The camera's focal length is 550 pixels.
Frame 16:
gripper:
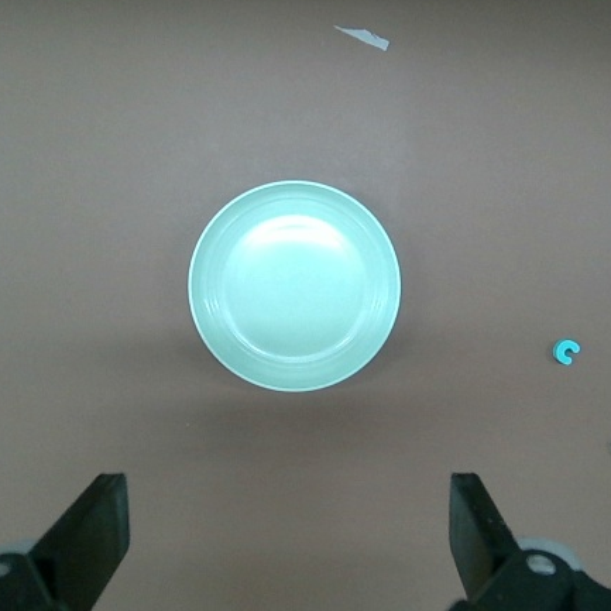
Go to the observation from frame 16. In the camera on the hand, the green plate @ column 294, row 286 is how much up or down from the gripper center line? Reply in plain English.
Jog 2.2 centimeters up.

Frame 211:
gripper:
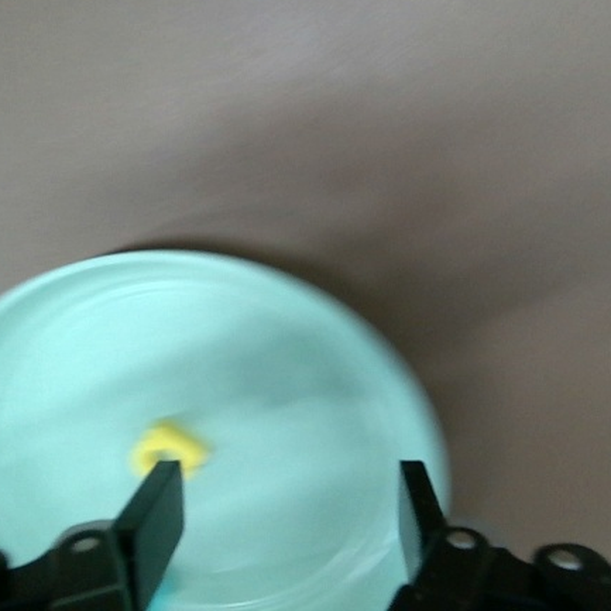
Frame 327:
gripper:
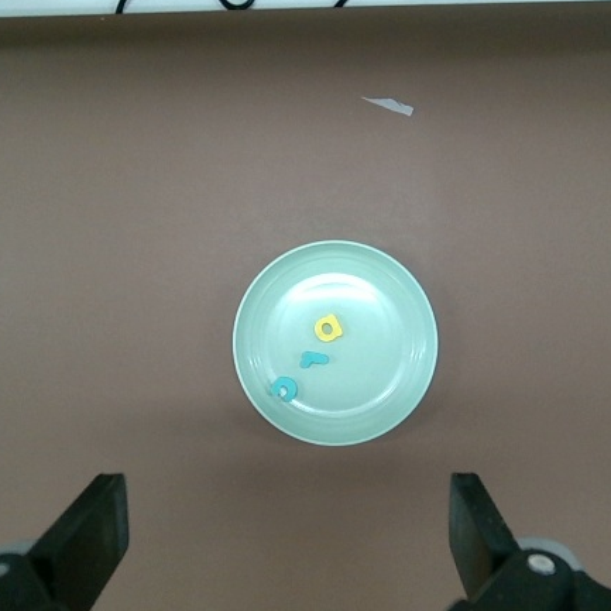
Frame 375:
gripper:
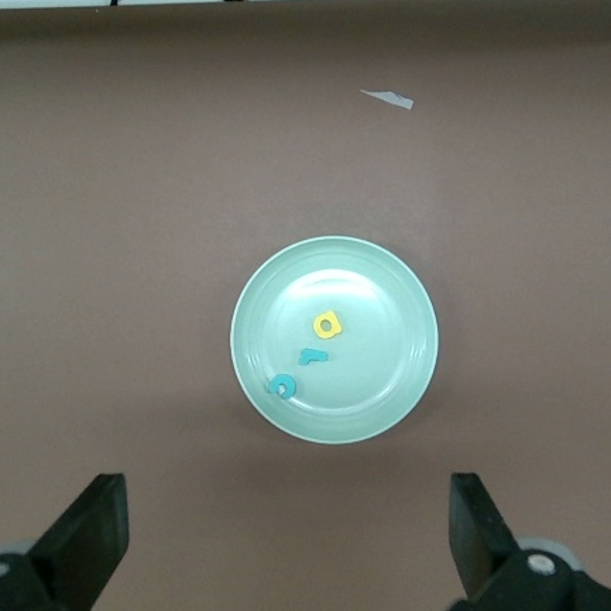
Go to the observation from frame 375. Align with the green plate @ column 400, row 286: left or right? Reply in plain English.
For the green plate @ column 400, row 286, it's right.

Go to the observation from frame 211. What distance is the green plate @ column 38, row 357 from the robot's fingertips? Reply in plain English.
Something like 10.8 centimeters.

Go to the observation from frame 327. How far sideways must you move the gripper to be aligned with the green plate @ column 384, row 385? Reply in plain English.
6.9 centimeters right, approximately.

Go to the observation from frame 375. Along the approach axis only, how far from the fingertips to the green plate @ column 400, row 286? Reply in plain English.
I'd say 37.1 centimeters.

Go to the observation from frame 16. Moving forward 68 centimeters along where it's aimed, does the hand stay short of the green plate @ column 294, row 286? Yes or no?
No.

